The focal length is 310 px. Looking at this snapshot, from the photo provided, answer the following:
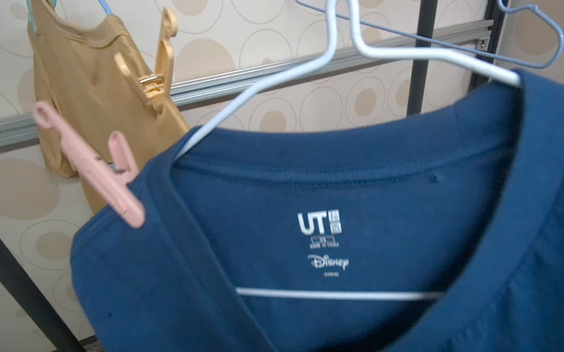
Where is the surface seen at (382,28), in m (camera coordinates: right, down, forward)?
(0.205, -0.276, 0.662)

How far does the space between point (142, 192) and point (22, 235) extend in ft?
1.634

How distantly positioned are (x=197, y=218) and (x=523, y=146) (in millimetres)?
185

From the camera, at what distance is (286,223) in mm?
198

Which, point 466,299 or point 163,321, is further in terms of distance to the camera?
point 163,321

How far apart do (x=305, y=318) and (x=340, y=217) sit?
0.242 feet

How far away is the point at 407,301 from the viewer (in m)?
0.180

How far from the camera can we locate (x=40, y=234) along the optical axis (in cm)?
56.2

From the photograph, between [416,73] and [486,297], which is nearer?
[486,297]

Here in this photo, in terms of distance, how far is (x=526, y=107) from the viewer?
0.137 metres

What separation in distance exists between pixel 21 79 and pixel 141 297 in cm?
41.9

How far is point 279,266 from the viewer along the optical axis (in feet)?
0.670

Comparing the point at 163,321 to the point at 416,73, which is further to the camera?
the point at 416,73

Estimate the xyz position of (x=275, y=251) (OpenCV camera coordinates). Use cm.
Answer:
(-0.4, 4.8, 20.3)

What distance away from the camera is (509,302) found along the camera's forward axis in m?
0.145

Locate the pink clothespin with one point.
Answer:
(89,165)

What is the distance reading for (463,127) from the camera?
0.516 ft

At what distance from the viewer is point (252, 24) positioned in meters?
0.566
